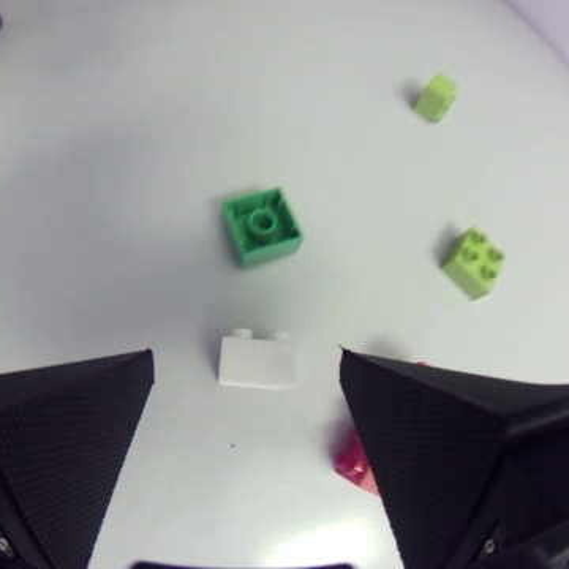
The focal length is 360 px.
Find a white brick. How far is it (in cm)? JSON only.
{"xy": [258, 356], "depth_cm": 14.3}
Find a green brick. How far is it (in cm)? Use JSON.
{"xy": [264, 225], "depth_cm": 18.3}
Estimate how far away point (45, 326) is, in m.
0.17
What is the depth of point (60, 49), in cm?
25.1
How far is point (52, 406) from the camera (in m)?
0.06
